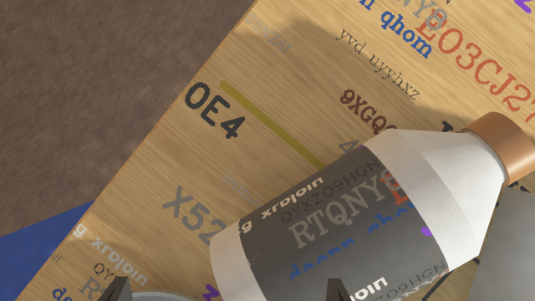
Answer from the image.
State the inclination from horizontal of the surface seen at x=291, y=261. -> 24 deg
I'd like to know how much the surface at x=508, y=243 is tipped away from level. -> 90 deg
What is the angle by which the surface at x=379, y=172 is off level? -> 47 deg
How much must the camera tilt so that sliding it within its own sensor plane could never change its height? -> 5 deg
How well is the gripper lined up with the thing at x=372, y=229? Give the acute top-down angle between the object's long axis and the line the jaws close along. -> 33 deg
